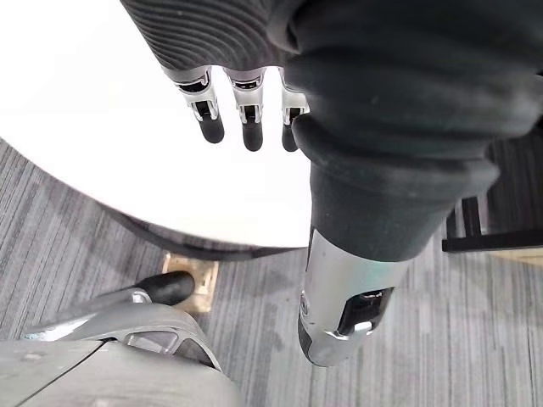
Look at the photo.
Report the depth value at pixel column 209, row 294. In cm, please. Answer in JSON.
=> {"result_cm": 59.5}
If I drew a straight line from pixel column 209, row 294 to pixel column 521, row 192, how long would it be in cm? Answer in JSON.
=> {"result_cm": 115.1}
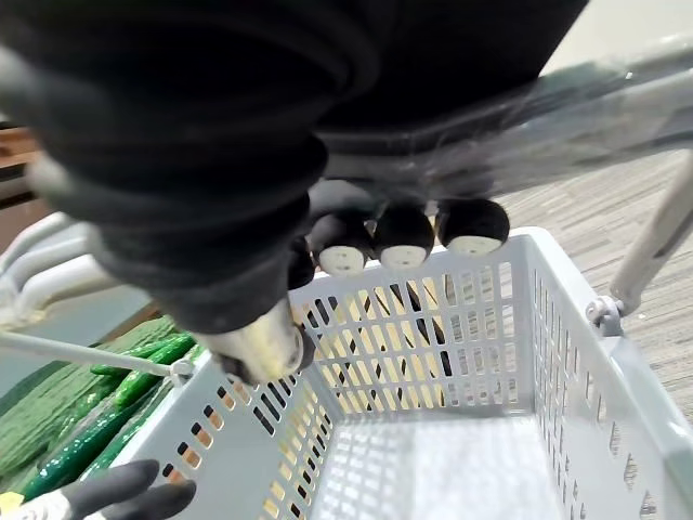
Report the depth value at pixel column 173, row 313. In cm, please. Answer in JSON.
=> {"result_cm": 7.3}
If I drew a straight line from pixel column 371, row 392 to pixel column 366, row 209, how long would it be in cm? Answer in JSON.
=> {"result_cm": 30.8}
